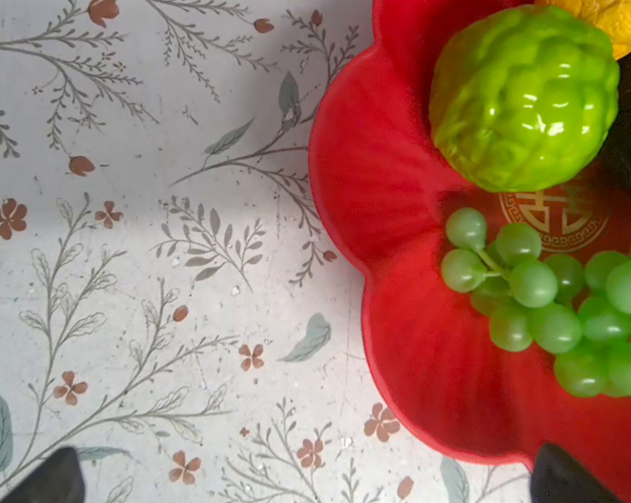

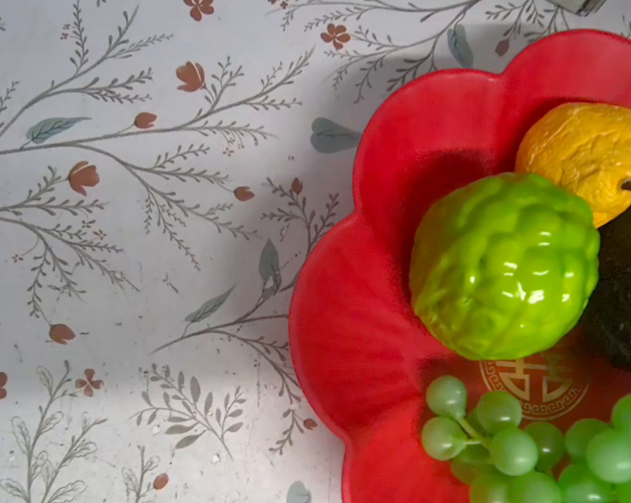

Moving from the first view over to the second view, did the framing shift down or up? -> up
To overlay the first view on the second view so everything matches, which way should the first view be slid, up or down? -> down
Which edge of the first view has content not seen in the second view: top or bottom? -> bottom
